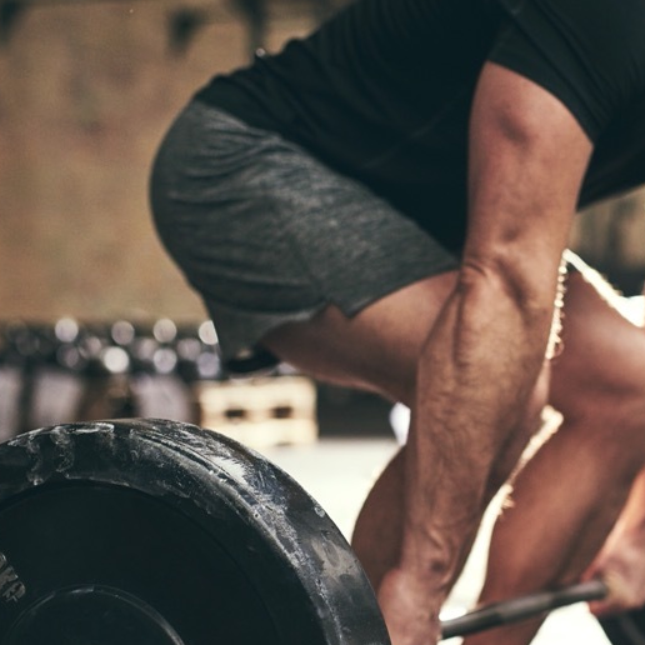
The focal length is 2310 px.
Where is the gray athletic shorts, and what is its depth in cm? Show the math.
Position in the image: (276, 229)
Opposite edges: (150, 175), (453, 269)
Size in the image = sqrt((453 - 150)^2 + (269 - 175)^2) = 317 px
Actual size ≈ 36.6 cm
Depth = focal length * actual size / size in the image = 2310 * 36.6 / 317 = 266.7 cm
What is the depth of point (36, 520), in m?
2.208
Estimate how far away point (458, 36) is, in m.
2.608
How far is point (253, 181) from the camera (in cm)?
266.6
